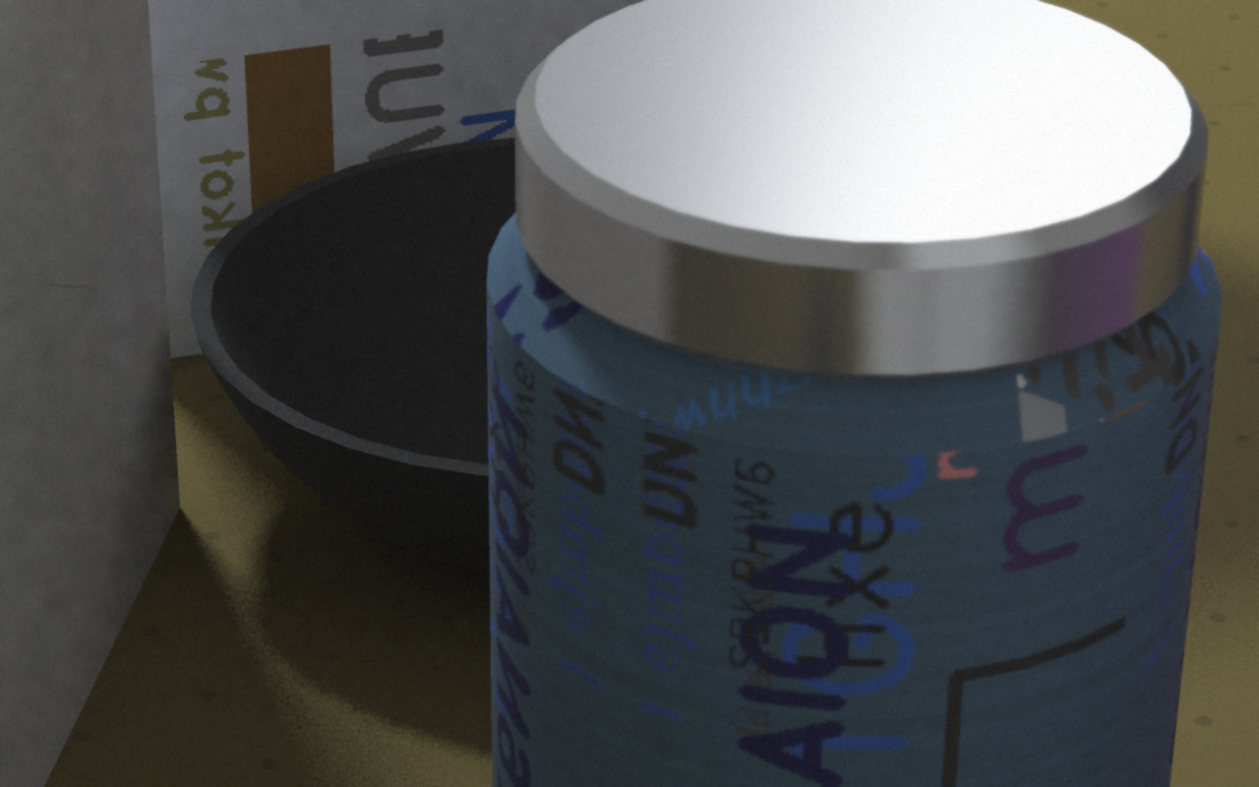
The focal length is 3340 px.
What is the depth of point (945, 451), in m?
0.315
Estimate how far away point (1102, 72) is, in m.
0.343
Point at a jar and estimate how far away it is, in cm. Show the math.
Location: (847, 400)
Endpoints: (488, 393), (1212, 393)
Size in pixels = 1212 - 488 = 724 px
Actual size ≈ 7.4 cm
Distance = focal length * actual size / size in pixels = 3340 * 7.4 / 724 = 34.1 cm
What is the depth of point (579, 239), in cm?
32.2
